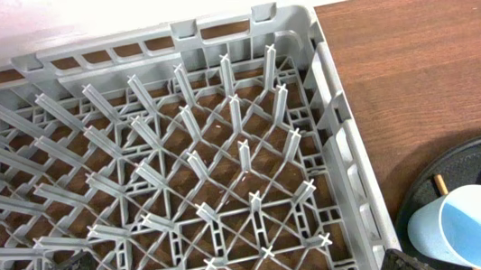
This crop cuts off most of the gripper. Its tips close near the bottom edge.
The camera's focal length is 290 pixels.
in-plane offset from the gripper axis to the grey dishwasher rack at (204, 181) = left: 1.8 inches, down: 4.3 inches
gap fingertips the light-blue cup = 12.8 inches
